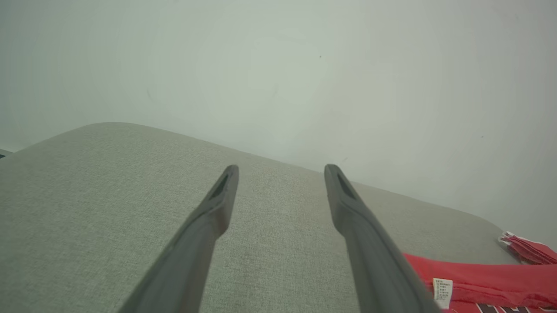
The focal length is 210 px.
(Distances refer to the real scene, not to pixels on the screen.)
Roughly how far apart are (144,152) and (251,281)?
0.912ft

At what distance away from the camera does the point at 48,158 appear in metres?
0.276

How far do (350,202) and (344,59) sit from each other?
0.561 m

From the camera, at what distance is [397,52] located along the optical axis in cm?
53.7

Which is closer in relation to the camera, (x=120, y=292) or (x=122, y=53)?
(x=120, y=292)

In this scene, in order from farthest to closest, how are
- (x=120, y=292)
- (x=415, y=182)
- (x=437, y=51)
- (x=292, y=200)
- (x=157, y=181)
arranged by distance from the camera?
(x=415, y=182), (x=437, y=51), (x=292, y=200), (x=157, y=181), (x=120, y=292)

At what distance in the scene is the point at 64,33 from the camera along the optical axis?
482 mm

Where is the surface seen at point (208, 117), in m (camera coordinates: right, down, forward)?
(-0.199, -0.136, 0.586)

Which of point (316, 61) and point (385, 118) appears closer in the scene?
point (316, 61)

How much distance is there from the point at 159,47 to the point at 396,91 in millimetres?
633

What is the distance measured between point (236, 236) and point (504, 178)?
978 millimetres

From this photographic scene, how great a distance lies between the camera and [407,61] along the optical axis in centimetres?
54.7

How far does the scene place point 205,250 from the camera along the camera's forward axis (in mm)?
70

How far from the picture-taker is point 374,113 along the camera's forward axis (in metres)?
0.600

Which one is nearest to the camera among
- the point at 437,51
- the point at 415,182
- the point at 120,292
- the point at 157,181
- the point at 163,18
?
the point at 120,292

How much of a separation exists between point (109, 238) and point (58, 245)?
41 mm

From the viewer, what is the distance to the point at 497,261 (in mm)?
372

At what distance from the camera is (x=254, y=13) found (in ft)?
1.608

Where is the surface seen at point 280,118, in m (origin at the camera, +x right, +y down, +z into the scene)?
(0.005, -0.134, 0.596)

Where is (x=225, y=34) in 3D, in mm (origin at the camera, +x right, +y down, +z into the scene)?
(-131, -321, 507)

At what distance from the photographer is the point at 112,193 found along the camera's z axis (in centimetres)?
24.9

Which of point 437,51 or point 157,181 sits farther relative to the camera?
point 437,51

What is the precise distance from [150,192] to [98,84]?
488 mm
